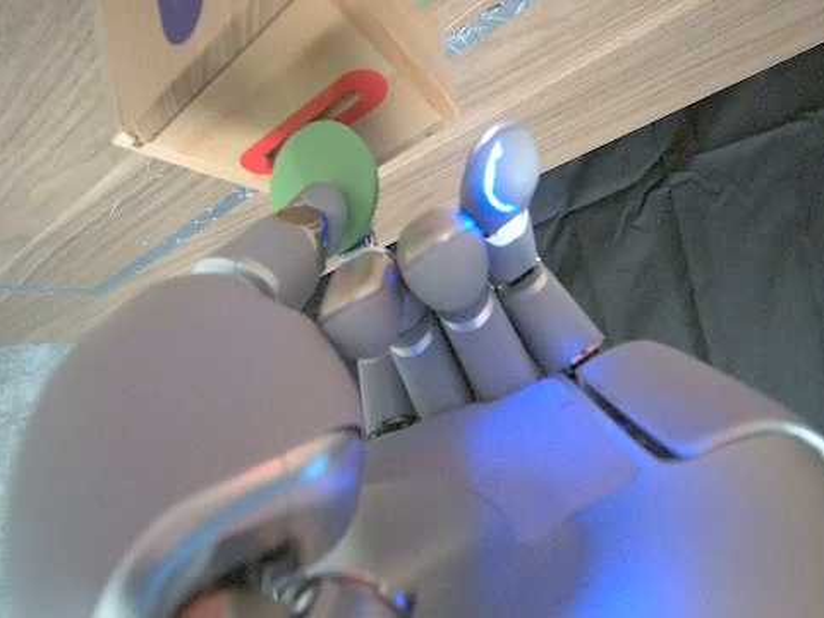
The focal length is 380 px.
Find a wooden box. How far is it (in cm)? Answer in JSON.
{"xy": [234, 69], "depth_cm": 10.8}
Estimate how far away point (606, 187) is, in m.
0.489
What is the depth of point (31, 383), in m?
0.563
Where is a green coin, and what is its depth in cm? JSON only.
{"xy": [325, 155], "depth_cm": 11.6}
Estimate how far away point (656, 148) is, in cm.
46.5
